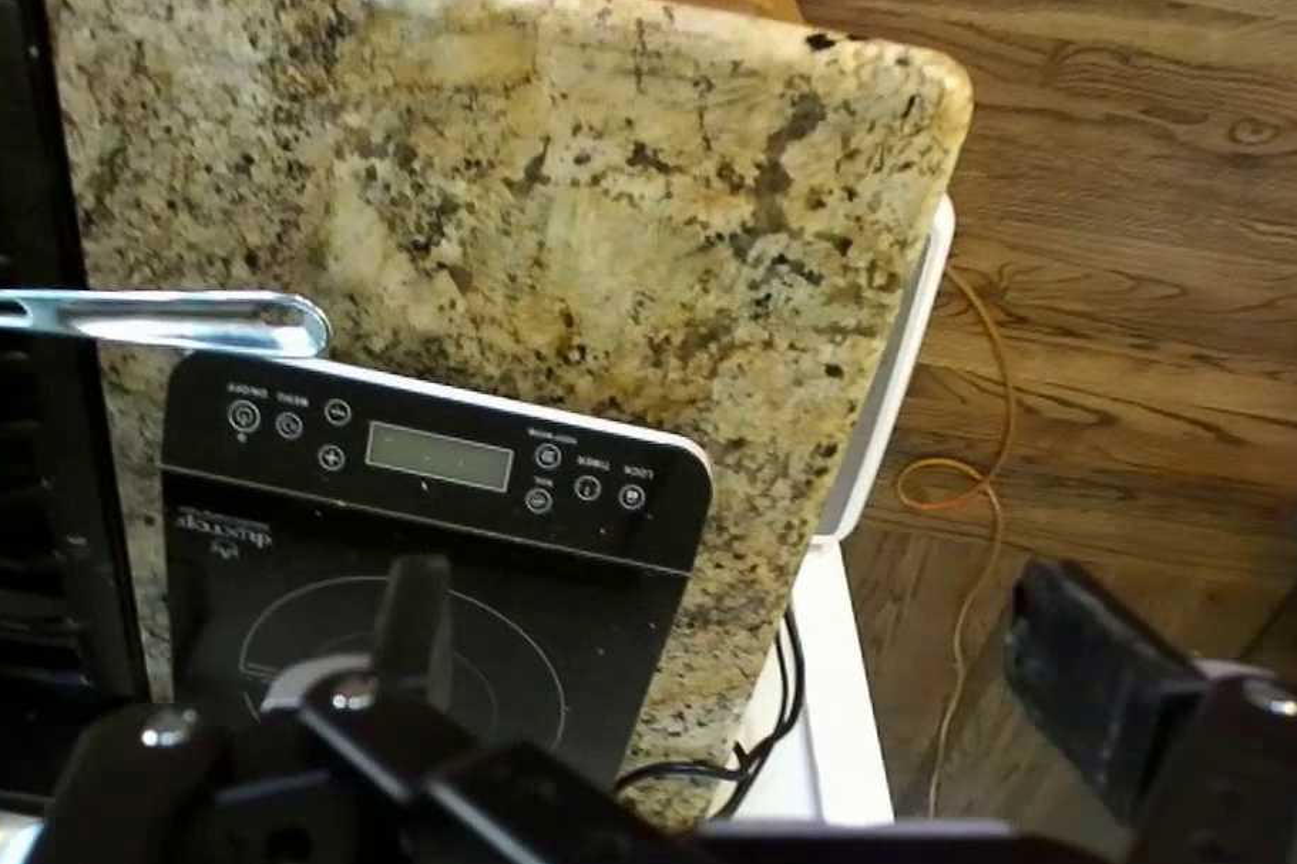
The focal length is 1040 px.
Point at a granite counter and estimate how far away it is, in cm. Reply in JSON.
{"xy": [536, 211], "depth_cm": 51.7}
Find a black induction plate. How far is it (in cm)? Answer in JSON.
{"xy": [434, 494], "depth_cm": 55.7}
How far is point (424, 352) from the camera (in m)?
0.569
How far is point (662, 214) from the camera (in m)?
0.512
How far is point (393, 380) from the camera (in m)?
0.540
